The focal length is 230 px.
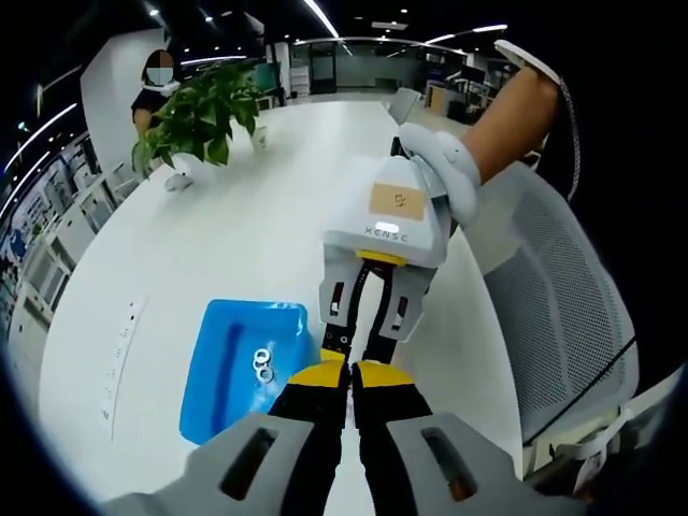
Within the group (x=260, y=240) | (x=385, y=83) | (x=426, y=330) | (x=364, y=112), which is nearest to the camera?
(x=426, y=330)

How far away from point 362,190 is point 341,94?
6570mm

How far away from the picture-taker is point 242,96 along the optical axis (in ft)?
1.357

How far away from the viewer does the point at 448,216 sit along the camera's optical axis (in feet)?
0.387

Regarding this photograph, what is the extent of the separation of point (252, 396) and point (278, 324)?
0.093 meters

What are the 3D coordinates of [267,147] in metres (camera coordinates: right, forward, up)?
(-0.289, 0.700, 0.393)

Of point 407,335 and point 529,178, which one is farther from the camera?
point 529,178

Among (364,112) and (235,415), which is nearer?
(235,415)

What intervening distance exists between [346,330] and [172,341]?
269mm

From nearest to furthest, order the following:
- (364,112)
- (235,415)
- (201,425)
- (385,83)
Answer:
1. (201,425)
2. (235,415)
3. (364,112)
4. (385,83)

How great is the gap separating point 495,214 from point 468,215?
0.331 m

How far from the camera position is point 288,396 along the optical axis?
70 mm

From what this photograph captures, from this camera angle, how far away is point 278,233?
15.00 inches

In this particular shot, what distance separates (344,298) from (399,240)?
85mm

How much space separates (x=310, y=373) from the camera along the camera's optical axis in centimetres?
9.2

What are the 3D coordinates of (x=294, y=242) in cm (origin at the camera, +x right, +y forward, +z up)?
(-9.0, 36.6, 2.7)

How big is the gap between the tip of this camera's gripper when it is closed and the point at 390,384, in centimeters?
3.9

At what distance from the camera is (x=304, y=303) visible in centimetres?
28.8

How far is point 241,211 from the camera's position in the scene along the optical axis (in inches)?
17.16

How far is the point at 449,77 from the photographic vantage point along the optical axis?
3646 mm

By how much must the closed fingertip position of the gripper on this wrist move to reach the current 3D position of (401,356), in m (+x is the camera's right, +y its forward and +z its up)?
(0.057, 0.121, -0.053)

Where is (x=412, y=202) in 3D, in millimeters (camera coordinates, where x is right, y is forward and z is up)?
(29, 98, 25)

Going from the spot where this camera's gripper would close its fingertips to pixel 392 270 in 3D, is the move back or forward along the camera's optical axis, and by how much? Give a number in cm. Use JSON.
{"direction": "forward", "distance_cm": 4.5}

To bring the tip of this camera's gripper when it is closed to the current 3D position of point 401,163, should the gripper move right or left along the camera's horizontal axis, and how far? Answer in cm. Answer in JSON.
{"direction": "right", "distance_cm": 2.3}

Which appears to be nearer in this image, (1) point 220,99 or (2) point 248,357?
(2) point 248,357

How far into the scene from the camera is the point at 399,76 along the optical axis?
4.445 meters

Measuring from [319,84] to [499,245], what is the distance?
6.790m
